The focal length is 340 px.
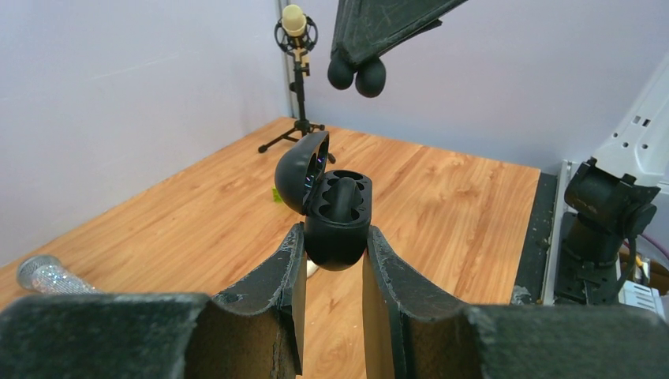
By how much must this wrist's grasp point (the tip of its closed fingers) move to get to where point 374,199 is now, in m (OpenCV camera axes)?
(0.066, -0.005, 0.504)

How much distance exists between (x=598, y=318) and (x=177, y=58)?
0.816 meters

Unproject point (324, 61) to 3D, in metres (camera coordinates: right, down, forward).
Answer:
(-0.044, -0.357, 0.922)

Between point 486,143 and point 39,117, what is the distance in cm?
86.6

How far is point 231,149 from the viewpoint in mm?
858

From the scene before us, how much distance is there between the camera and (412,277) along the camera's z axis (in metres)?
0.092

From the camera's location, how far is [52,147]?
55.7 cm

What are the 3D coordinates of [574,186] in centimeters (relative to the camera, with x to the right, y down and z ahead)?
(31.3, -0.8, 45.2)

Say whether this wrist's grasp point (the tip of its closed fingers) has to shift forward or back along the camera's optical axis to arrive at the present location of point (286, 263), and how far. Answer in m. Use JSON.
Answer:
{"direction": "back", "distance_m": 0.050}

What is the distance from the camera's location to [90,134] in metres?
0.600

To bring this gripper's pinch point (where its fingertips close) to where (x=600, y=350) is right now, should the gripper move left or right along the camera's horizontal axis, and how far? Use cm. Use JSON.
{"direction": "right", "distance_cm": 2.6}

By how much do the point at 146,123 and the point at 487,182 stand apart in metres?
0.700

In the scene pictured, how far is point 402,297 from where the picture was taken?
7.6cm

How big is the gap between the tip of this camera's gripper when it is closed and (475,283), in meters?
0.394

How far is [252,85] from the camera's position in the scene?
0.897m

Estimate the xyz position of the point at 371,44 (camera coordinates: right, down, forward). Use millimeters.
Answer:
(13, -64, 147)

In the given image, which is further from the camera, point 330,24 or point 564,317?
point 330,24

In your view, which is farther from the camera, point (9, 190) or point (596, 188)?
point (9, 190)

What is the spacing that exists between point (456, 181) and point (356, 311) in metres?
0.376

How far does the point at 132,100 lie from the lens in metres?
0.646

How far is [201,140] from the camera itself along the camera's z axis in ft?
2.647

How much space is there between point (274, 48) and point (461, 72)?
19.73 inches

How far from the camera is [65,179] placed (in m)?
0.584

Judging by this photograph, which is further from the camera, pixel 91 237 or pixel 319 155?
pixel 91 237

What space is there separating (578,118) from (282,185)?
0.772 m

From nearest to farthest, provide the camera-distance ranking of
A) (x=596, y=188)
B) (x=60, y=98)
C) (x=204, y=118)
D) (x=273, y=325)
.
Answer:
(x=273, y=325) < (x=596, y=188) < (x=60, y=98) < (x=204, y=118)

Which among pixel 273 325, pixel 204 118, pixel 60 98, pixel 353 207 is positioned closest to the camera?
pixel 273 325
